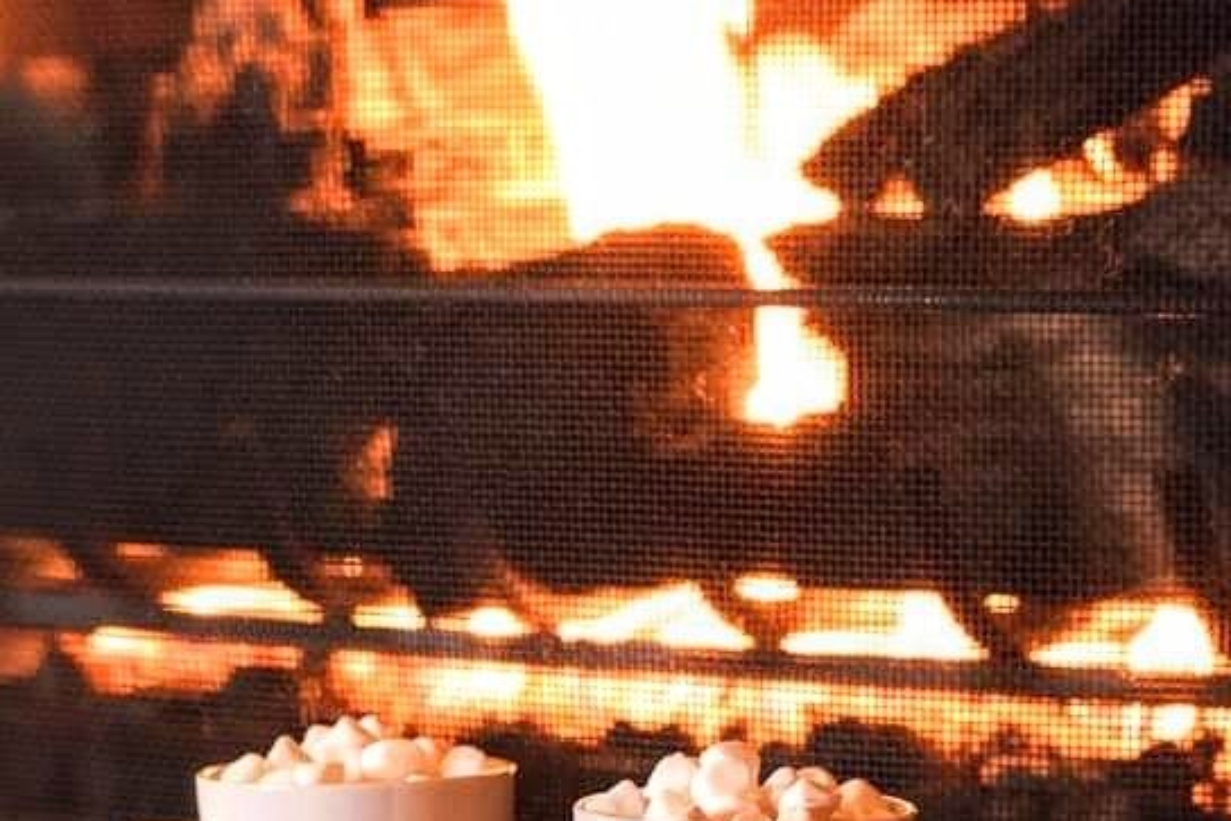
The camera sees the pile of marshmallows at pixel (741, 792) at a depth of 1.41 m.
